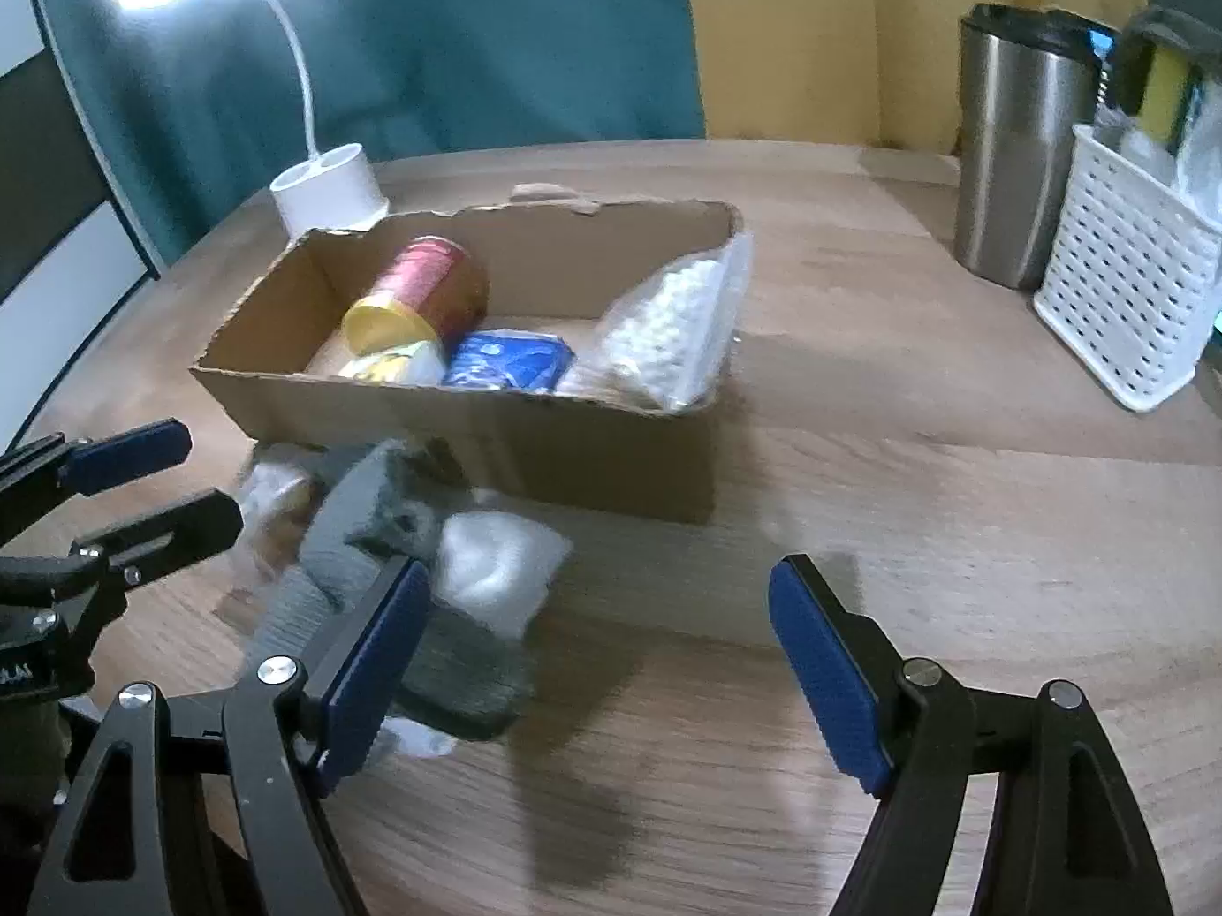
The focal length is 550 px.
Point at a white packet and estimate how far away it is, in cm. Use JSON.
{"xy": [497, 570], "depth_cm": 16.5}
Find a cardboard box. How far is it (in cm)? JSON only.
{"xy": [519, 437], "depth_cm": 18.0}
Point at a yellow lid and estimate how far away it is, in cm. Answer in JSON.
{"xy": [380, 328], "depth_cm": 24.0}
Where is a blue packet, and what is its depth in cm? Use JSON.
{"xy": [510, 362], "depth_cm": 24.3}
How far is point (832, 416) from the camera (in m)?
0.220
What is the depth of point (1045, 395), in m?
0.199
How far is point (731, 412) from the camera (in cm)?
23.3
